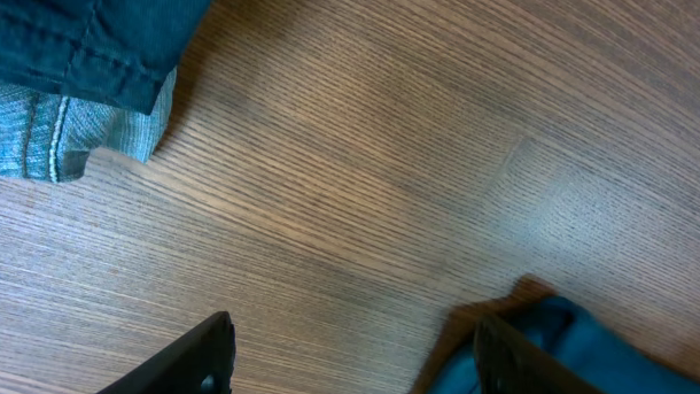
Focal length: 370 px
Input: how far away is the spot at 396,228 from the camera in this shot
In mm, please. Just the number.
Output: 189
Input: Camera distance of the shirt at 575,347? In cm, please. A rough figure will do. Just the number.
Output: 22
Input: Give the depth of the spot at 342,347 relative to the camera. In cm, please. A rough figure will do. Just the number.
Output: 21
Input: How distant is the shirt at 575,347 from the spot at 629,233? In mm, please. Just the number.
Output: 75
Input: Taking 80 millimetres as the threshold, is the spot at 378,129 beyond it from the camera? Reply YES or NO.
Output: YES
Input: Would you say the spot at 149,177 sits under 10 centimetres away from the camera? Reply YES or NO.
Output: NO
